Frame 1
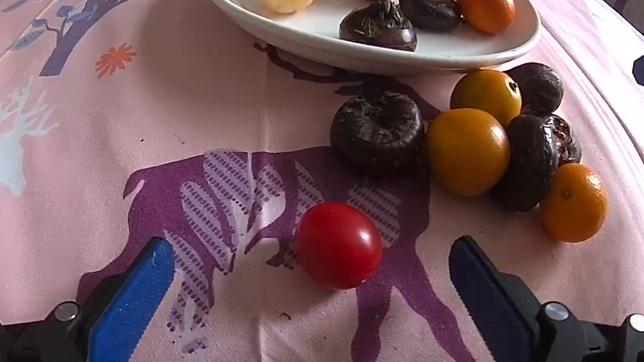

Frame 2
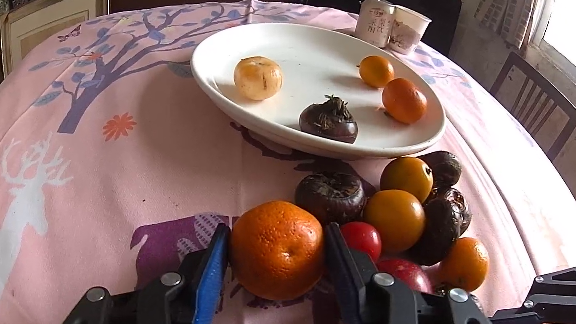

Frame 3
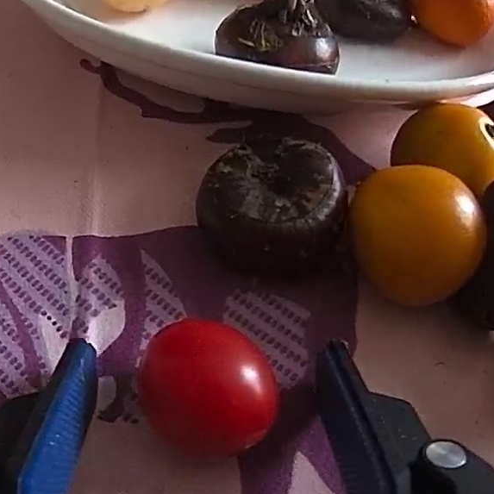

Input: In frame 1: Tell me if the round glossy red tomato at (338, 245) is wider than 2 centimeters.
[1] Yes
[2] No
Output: 1
